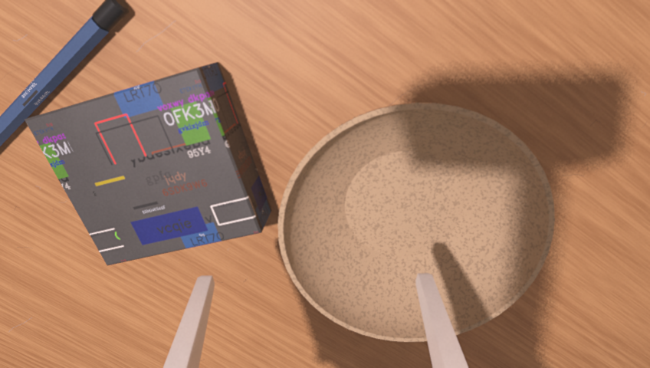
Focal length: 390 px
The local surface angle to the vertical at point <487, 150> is 43°.
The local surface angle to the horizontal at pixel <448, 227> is 0°.
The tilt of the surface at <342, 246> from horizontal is 37°.
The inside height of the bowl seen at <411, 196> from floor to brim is 26 mm.
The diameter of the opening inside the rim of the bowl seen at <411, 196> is 95 mm.
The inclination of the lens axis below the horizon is 67°.
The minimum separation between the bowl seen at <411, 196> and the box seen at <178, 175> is 11 mm.
